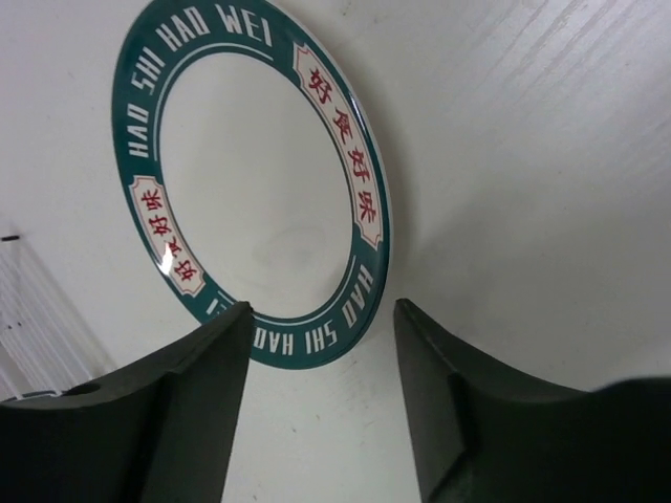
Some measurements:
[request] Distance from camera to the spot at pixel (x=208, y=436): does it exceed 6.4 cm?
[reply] Yes.
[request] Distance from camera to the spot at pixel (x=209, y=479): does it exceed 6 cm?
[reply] Yes.
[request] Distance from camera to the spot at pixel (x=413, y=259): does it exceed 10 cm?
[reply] Yes.
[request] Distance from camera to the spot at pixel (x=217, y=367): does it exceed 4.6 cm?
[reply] Yes.
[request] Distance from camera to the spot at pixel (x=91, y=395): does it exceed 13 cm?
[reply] No.
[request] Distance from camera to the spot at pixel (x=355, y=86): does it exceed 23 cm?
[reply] No.
